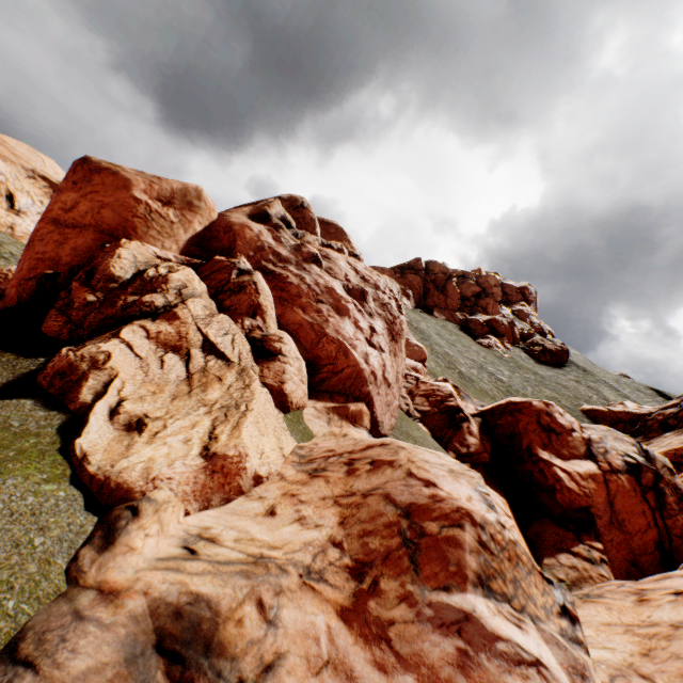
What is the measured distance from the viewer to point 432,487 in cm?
513

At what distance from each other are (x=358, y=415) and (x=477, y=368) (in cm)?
3917

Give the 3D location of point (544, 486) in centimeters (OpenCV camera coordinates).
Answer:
(767, 546, 1289)

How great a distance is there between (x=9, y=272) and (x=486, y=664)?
39.2 metres

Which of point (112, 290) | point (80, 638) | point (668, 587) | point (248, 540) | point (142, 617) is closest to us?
point (80, 638)

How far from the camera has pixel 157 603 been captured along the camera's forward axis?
321 cm

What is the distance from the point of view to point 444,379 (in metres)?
23.3

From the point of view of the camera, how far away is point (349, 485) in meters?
5.58

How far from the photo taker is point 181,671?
293 cm

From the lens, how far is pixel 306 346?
1042 cm

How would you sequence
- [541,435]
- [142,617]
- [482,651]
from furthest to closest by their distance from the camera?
[541,435] > [482,651] > [142,617]

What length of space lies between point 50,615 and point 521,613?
463 centimetres

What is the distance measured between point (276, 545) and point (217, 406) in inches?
107

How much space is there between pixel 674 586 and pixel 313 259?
45.4 ft

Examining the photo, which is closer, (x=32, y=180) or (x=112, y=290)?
(x=112, y=290)

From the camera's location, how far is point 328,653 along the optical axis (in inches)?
135

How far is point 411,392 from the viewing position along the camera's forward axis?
1714cm

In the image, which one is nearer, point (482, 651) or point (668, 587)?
point (482, 651)

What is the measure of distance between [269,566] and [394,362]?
9377 millimetres

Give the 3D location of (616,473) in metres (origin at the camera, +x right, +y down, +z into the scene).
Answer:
(10.96, 5.26, 13.62)

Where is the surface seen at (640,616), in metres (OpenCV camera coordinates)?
(7.14, 6.55, 8.14)

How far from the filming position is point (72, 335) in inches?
253

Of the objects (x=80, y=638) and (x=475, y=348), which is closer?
(x=80, y=638)
